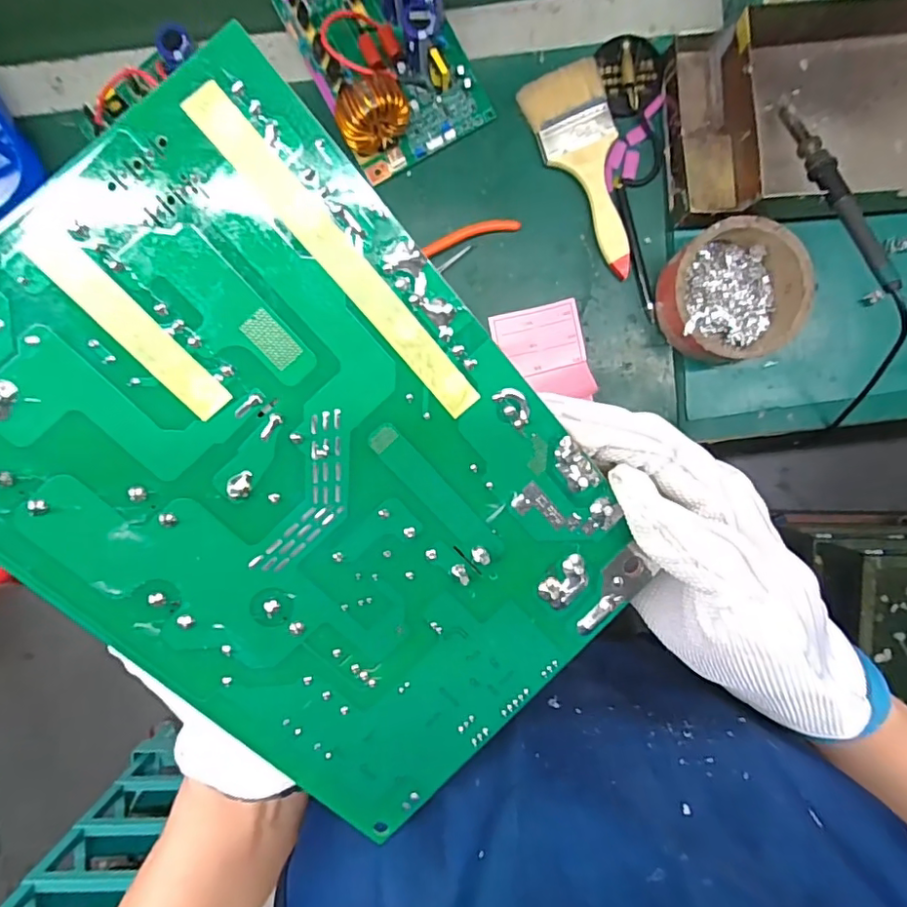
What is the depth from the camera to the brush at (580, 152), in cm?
52.0
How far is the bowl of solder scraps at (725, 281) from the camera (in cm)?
50.8
